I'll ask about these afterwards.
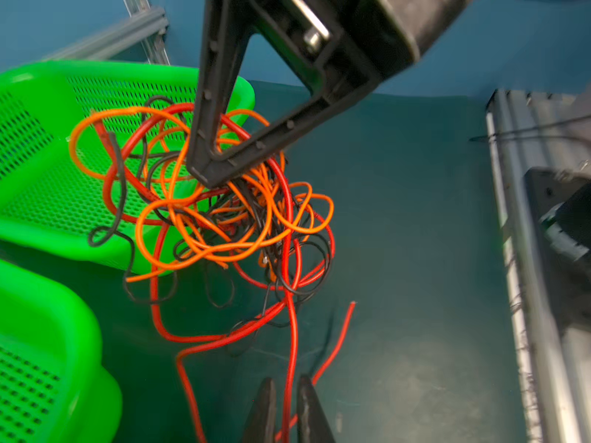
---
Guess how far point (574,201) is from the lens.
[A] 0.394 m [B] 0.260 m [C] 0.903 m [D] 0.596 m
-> B
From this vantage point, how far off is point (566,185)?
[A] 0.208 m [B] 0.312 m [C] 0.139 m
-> B
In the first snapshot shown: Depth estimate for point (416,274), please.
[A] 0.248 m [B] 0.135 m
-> A
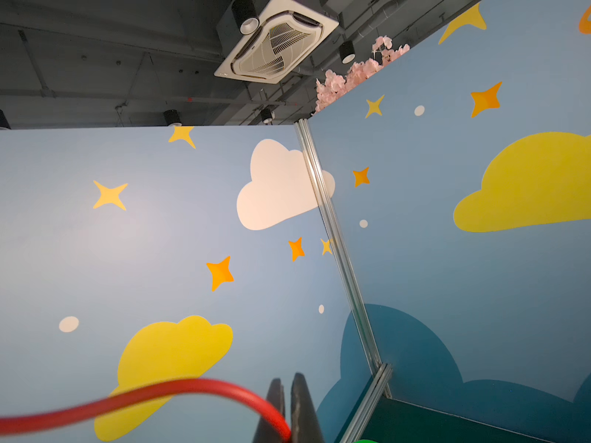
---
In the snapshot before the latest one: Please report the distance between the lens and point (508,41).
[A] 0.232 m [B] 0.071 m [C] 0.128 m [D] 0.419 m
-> D
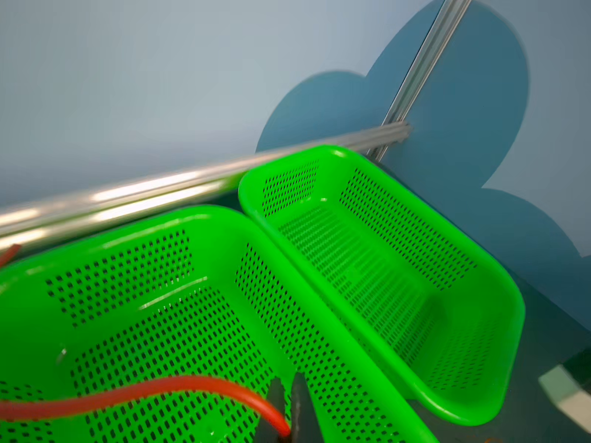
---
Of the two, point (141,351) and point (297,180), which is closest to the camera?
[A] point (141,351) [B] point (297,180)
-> A
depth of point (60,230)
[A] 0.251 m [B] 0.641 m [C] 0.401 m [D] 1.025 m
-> A
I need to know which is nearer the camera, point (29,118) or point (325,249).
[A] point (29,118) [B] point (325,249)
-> A
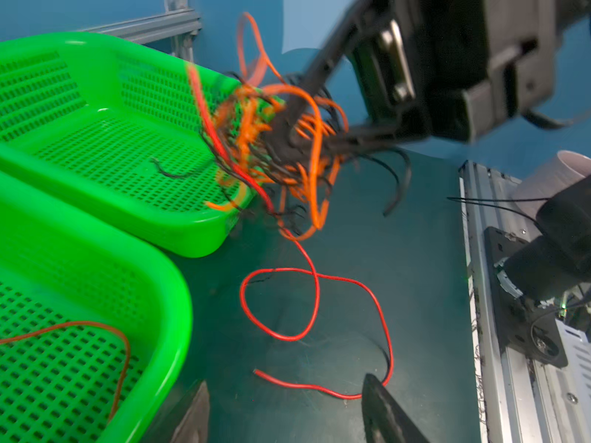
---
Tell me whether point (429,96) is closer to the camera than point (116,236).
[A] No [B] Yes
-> B
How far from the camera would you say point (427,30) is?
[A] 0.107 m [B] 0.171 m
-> A
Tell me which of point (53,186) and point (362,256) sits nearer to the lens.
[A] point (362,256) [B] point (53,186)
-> B
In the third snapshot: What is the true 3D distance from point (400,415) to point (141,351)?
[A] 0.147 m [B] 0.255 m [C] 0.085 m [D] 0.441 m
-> B
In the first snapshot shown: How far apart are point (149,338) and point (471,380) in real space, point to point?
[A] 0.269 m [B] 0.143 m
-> A
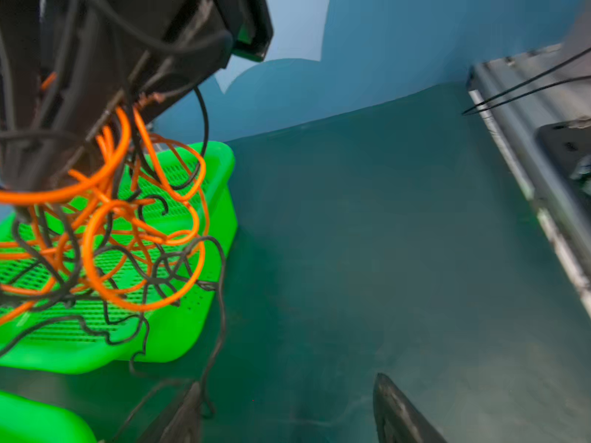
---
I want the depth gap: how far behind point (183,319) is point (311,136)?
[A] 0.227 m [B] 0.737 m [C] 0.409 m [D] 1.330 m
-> A
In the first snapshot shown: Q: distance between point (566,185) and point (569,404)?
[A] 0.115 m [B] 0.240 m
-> B
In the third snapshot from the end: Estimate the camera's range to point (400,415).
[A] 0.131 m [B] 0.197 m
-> B
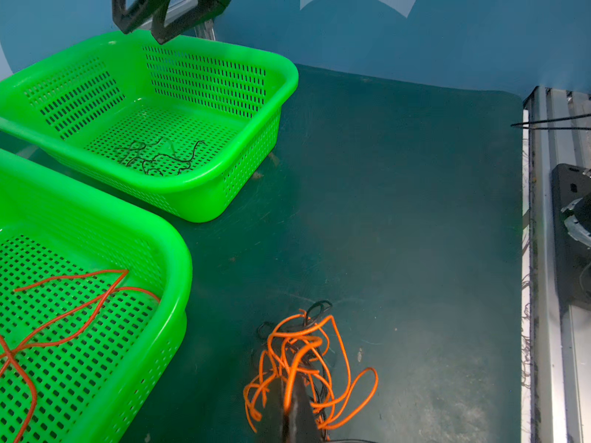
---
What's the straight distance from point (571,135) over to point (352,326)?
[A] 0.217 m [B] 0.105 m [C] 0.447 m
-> C
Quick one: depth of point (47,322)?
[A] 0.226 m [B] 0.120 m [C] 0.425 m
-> A
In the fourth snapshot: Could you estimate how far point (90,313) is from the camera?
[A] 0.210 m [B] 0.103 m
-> A
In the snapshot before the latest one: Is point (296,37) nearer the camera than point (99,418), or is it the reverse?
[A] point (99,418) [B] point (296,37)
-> A
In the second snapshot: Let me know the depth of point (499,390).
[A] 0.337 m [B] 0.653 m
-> B
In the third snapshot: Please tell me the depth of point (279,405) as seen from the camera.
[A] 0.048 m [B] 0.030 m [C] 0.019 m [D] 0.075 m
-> D
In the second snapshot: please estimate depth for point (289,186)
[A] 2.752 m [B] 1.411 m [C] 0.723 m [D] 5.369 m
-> C
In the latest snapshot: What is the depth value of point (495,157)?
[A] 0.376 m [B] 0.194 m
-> A
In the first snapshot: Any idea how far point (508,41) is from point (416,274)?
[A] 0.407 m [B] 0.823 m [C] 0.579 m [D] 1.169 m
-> A
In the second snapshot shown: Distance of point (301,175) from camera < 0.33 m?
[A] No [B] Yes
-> A
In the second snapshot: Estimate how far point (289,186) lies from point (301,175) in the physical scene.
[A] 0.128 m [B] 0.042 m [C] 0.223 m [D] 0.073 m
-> D
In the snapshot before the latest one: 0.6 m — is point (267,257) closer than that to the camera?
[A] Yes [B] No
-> A
